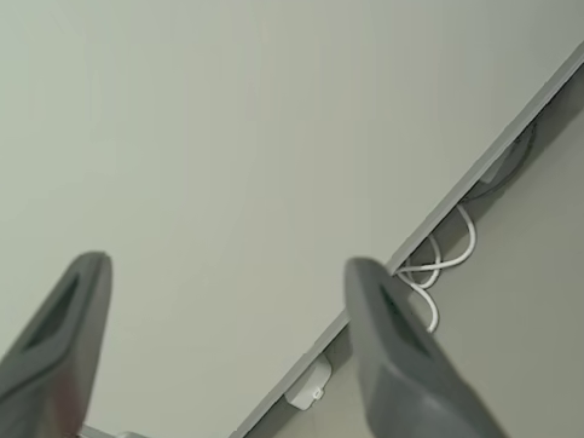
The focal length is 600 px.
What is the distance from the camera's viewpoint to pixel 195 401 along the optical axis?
946mm

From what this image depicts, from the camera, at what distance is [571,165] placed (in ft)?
2.522

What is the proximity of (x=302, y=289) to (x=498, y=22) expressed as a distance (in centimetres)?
42.2

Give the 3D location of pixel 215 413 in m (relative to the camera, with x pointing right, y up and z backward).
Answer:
(-0.129, -0.324, -0.966)

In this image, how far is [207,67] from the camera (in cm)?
68.2

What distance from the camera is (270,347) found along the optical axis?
908mm

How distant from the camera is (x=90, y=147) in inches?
27.93

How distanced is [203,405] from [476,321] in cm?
45.6

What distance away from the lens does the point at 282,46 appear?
684mm

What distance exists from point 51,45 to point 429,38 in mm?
428

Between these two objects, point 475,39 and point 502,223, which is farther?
point 502,223

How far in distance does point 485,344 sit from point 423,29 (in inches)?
15.01

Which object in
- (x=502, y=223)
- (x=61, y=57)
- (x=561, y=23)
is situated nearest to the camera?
(x=61, y=57)

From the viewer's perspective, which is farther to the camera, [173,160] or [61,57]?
[173,160]

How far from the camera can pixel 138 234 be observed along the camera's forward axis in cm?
77.8

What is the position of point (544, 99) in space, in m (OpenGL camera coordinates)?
(0.306, 0.145, -0.762)

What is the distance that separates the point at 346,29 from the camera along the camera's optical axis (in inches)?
26.97

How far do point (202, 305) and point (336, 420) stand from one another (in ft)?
0.922

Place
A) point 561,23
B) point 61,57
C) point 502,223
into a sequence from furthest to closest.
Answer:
point 502,223, point 561,23, point 61,57

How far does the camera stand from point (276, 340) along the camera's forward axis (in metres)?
0.905

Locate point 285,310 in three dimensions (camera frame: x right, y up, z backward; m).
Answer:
(-0.012, -0.136, -0.877)

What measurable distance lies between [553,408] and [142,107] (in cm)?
55.8

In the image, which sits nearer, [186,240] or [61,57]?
[61,57]
